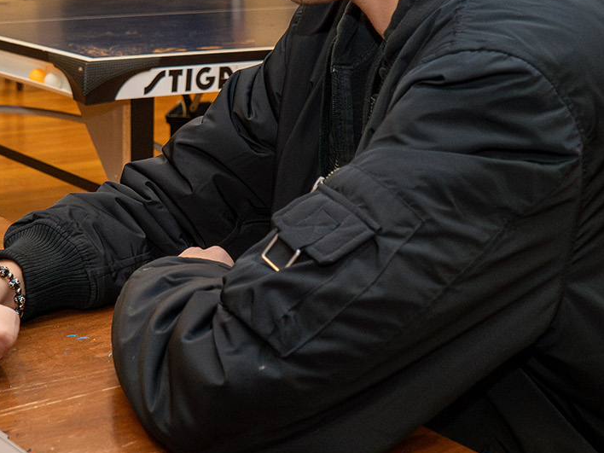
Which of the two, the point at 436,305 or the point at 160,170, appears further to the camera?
the point at 160,170

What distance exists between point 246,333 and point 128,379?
0.12m

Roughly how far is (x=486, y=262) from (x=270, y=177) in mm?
543

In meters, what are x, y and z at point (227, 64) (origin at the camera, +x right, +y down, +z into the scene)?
(-0.17, -0.36, 2.70)

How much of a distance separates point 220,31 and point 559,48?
2328mm

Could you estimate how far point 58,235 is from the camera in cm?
113

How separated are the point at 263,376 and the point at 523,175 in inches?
8.3

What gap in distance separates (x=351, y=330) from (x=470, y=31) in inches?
8.9

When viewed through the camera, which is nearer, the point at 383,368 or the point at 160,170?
the point at 383,368

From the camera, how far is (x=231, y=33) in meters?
3.06

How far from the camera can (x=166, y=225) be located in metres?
1.27

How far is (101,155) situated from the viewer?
2.96 m

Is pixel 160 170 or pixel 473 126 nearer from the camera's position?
pixel 473 126

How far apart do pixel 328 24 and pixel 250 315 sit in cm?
53

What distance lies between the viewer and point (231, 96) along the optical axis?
1333 millimetres

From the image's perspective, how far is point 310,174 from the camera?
120 cm

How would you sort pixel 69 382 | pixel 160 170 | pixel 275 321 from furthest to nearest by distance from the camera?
1. pixel 160 170
2. pixel 69 382
3. pixel 275 321

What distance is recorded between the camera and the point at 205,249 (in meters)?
1.18

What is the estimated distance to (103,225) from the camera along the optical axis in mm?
1182

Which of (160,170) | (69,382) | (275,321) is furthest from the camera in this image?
(160,170)

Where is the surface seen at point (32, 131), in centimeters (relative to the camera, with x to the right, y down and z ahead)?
(-131, -46, 576)

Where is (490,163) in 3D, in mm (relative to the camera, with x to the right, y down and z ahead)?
(119, -41, 790)

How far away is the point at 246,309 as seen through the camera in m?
0.79
